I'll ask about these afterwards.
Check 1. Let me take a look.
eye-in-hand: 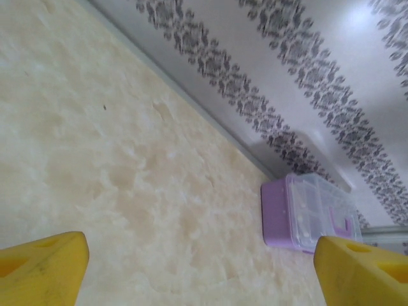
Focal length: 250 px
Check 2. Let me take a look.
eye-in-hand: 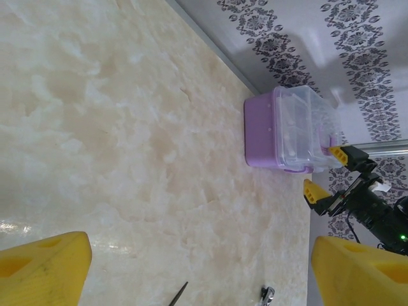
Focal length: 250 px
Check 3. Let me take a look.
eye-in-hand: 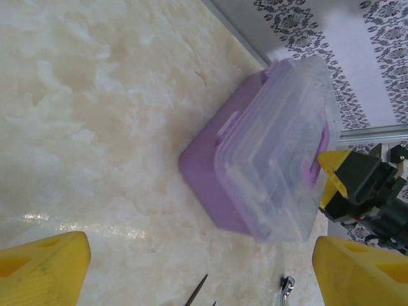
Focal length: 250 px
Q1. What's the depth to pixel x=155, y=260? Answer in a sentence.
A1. From where the picture was taken, pixel x=155, y=260 is about 11.2 inches away.

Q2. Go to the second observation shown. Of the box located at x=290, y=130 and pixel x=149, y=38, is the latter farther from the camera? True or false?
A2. False.

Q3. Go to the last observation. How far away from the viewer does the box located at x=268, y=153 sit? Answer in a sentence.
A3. The depth of the box located at x=268, y=153 is 11.2 inches.

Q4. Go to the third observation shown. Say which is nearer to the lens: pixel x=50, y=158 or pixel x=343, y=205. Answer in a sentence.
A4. Of pixel x=50, y=158 and pixel x=343, y=205, the one in front from the camera's view is pixel x=50, y=158.

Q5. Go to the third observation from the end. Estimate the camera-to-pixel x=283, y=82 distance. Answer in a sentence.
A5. Measured from the camera, pixel x=283, y=82 is 17.7 inches away.

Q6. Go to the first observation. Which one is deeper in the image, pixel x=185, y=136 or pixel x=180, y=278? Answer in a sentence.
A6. Of pixel x=180, y=278 and pixel x=185, y=136, the one sitting further away is pixel x=185, y=136.

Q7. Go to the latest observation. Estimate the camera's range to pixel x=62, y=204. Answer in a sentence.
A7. Measured from the camera, pixel x=62, y=204 is 8.6 inches away.

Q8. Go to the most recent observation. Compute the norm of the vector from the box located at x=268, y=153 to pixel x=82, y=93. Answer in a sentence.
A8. The distance separating the box located at x=268, y=153 and pixel x=82, y=93 is roughly 8.0 inches.

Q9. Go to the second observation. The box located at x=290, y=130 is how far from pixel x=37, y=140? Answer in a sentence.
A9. The direct distance between pixel x=37, y=140 and the box located at x=290, y=130 works out to 15.1 inches.

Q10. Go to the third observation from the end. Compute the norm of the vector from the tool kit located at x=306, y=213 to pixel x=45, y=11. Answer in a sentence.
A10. As the crow flies, the tool kit located at x=306, y=213 to pixel x=45, y=11 is 21.5 inches.

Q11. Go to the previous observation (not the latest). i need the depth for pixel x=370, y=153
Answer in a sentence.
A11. The distance from the camera to pixel x=370, y=153 is 30.1 inches.

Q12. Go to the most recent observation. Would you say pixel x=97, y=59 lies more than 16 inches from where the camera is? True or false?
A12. False.

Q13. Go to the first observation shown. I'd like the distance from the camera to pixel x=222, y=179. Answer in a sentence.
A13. The range from the camera to pixel x=222, y=179 is 19.5 inches.

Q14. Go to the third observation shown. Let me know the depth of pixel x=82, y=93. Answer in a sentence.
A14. Pixel x=82, y=93 is at a depth of 9.3 inches.

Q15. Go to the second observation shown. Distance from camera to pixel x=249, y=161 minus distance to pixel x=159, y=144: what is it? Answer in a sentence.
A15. Pixel x=249, y=161 is more remote from the camera than pixel x=159, y=144 by 6.2 inches.

